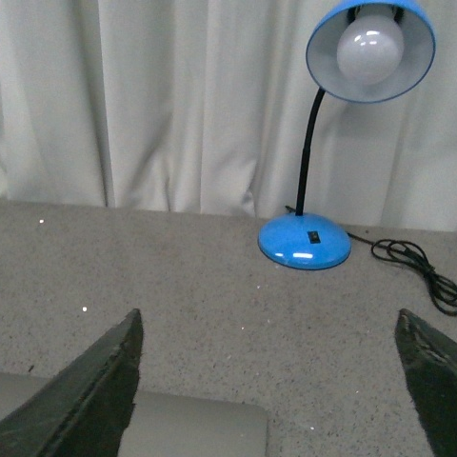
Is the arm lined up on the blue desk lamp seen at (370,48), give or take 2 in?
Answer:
No
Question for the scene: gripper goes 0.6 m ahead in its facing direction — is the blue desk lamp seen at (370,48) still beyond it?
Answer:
No
